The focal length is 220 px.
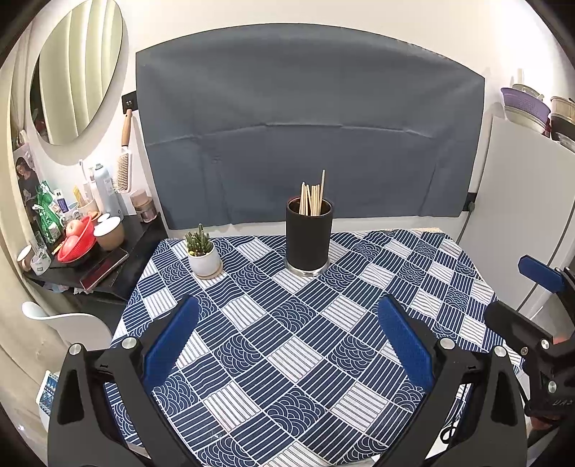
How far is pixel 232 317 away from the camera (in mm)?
428

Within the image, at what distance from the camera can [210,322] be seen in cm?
41.9

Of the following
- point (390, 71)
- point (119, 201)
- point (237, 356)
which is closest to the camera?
point (237, 356)

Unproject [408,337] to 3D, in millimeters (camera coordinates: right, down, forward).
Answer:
(51, 43, 75)

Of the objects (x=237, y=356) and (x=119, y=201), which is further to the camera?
(x=119, y=201)

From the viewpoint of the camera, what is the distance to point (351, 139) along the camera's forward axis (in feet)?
1.904

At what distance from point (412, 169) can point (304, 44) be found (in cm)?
51.3

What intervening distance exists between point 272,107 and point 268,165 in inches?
6.68

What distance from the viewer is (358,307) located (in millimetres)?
450

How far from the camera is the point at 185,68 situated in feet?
1.414

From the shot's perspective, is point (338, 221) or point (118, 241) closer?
point (118, 241)

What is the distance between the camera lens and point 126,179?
0.486 meters

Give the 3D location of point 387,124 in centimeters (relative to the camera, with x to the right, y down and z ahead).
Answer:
(29.9, -32.3, 55.5)

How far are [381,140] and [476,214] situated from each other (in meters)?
0.590

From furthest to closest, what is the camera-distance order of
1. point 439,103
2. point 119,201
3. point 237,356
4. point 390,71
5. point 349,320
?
point 119,201
point 439,103
point 390,71
point 349,320
point 237,356

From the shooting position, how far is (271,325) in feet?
1.371

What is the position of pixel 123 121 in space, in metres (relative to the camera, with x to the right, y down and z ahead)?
(-0.509, -0.348, 0.481)

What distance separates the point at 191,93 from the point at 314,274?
0.588 meters

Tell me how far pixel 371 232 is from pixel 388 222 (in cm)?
12.9

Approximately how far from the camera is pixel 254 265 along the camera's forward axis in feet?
1.863

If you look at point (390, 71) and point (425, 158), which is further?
point (425, 158)

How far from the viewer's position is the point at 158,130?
52.4 cm

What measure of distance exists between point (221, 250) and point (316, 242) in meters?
0.284
